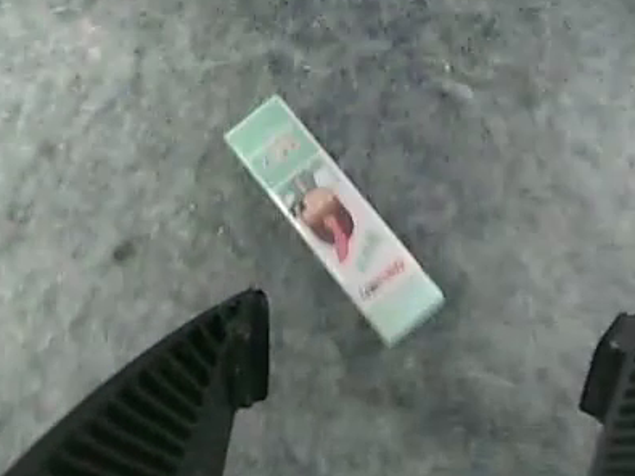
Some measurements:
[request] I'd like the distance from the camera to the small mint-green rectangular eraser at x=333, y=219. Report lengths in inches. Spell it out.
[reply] seven inches
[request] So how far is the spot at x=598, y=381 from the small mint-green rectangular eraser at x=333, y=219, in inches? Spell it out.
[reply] three inches
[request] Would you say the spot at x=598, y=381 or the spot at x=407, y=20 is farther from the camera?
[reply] the spot at x=407, y=20
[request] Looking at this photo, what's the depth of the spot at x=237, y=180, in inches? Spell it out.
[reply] seven inches
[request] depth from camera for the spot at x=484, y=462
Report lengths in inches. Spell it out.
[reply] seven inches
